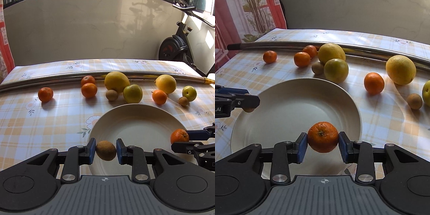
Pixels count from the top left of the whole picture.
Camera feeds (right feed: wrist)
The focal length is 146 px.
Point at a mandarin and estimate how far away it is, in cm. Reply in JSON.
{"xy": [323, 136], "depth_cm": 13.2}
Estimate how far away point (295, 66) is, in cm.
35.0
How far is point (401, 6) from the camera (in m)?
0.97
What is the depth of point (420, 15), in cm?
92.9
